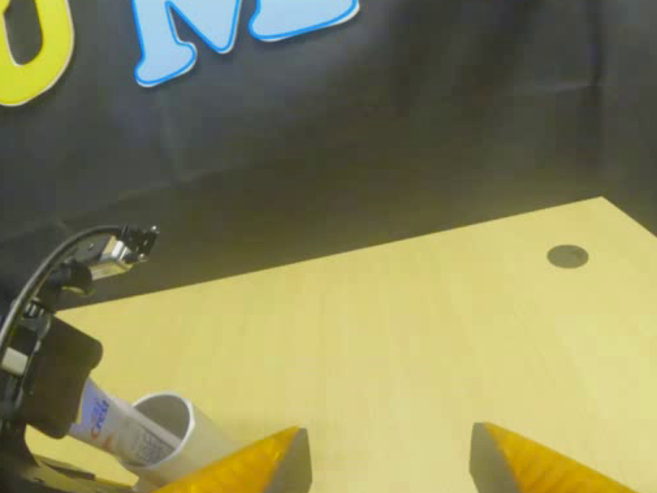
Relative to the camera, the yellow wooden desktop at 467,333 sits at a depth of 42.8 cm.
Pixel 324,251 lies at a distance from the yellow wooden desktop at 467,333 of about 32.4 cm.
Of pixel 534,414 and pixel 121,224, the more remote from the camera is pixel 121,224.
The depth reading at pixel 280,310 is 56.9 cm.
